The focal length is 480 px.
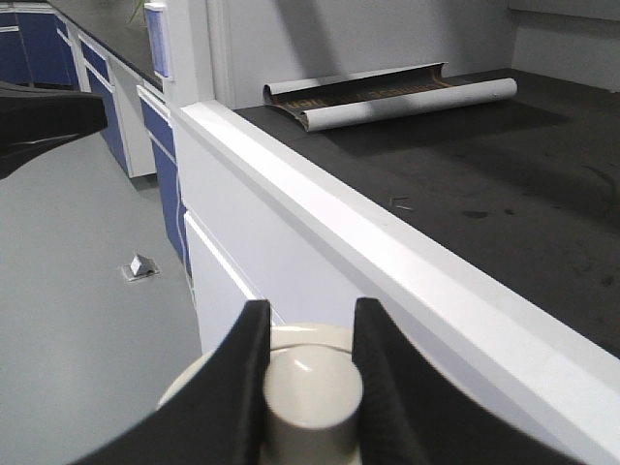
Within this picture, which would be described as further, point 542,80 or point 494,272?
point 542,80

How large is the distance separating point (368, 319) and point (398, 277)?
0.894 feet

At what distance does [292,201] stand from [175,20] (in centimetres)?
41.0

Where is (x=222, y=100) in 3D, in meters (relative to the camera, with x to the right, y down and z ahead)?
(-0.144, -0.196, 0.814)

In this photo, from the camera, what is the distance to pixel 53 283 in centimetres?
180.3

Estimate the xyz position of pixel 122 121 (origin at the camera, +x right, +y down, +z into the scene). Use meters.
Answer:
(-0.889, -0.457, 2.332)

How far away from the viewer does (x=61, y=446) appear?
119.6 centimetres

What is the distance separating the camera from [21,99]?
0.901 ft

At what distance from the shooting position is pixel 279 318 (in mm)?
640

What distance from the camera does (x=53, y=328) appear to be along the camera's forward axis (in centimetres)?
158.3

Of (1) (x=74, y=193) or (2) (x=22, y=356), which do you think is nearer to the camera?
(2) (x=22, y=356)

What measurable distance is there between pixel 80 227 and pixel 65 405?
1.050 meters

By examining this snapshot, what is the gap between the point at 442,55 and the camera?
3.346ft

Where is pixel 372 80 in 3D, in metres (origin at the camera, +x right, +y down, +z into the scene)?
(0.122, -0.255, 0.906)

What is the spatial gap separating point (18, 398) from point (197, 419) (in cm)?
154.9

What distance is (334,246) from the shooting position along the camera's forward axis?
0.444 m

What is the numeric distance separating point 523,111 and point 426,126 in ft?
0.648

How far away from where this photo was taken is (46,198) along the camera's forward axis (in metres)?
2.433

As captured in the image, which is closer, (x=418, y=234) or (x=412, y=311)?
(x=412, y=311)

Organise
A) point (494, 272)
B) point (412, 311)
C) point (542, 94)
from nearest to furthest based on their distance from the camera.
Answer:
point (412, 311), point (494, 272), point (542, 94)

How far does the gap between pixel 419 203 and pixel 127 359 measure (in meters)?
1.231

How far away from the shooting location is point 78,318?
163.2cm

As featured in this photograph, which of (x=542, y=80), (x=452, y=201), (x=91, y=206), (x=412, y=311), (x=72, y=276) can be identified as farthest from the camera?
(x=91, y=206)
